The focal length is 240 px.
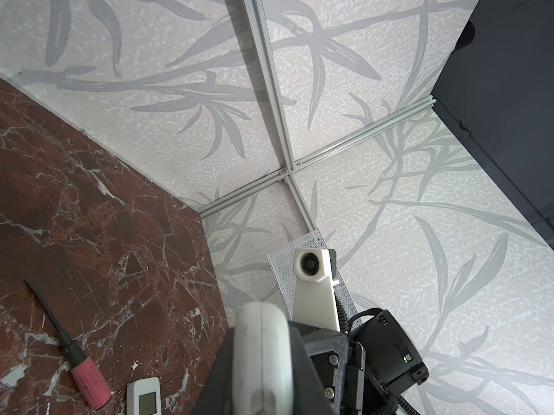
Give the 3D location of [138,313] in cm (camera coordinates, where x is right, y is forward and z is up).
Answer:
(-24.0, 39.7, -17.0)

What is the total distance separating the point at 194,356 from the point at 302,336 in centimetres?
40.6

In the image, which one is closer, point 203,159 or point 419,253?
point 203,159

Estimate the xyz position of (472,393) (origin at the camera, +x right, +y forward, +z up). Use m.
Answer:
(0.499, 0.635, -0.444)

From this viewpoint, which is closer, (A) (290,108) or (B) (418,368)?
(B) (418,368)

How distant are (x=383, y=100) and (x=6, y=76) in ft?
2.99

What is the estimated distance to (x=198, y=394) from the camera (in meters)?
0.47

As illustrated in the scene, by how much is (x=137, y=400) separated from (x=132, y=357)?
0.193 feet

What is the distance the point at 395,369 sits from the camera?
0.25 m

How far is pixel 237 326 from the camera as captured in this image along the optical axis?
7.1 centimetres

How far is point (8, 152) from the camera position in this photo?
0.951 feet

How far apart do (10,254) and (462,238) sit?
99.7 centimetres

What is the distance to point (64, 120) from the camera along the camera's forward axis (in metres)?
0.43

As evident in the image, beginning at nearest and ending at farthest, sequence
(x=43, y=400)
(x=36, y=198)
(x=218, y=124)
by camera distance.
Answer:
(x=43, y=400), (x=36, y=198), (x=218, y=124)

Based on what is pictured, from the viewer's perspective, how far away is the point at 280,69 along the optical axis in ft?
1.82

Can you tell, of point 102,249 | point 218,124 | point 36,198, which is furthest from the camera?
point 218,124

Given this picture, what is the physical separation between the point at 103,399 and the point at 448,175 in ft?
3.27

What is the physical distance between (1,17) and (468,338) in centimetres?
112.3

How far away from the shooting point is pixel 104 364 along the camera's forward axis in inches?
12.14

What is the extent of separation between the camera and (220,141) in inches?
26.13

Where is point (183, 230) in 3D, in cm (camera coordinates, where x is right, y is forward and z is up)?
(-27.8, 68.8, -6.2)

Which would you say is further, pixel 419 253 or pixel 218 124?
pixel 419 253

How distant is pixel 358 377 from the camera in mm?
206
